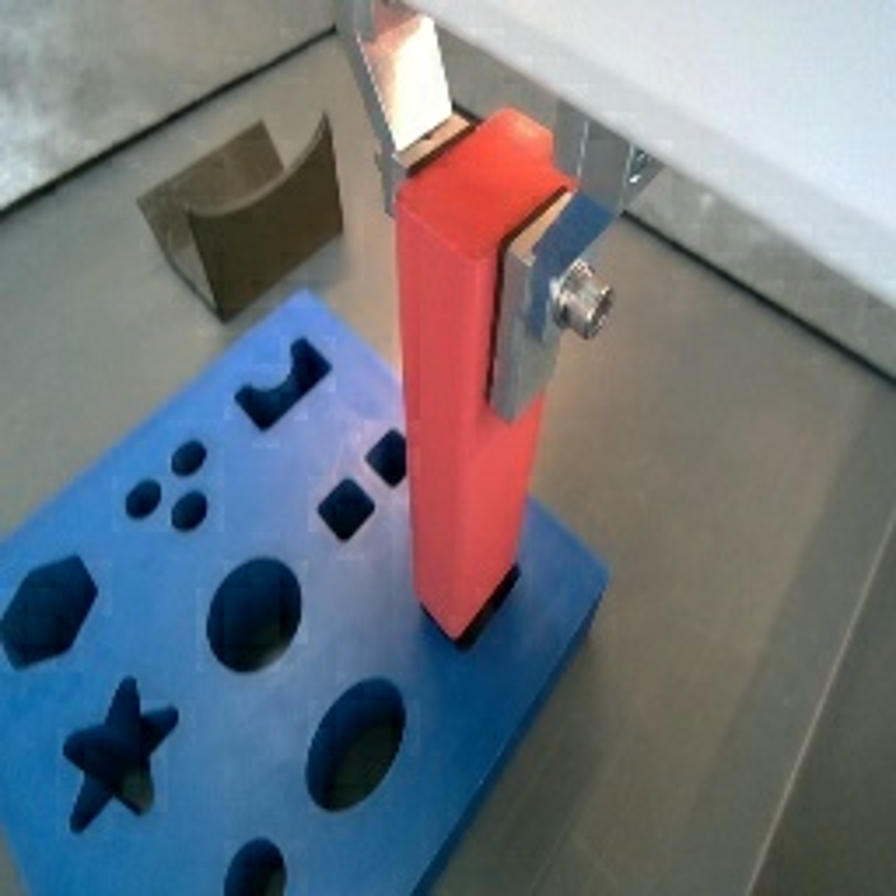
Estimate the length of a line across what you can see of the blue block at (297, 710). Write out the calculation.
True size ≈ 23.2 cm
Opposite edges: (64, 495), (447, 849)
Apparent size = sqrt((447 - 64)^2 + (849 - 495)^2) = 522 px
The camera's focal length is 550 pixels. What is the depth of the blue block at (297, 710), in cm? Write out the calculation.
Depth = focal length * true size / apparent size = 550 * 23.2 / 522 = 24.4 cm
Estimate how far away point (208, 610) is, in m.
0.252
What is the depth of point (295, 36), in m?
0.615
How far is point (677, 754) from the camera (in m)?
0.266
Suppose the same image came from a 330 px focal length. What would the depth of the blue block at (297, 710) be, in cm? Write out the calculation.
Depth = focal length * true size / apparent size = 330 * 23.2 / 522 = 14.7 cm
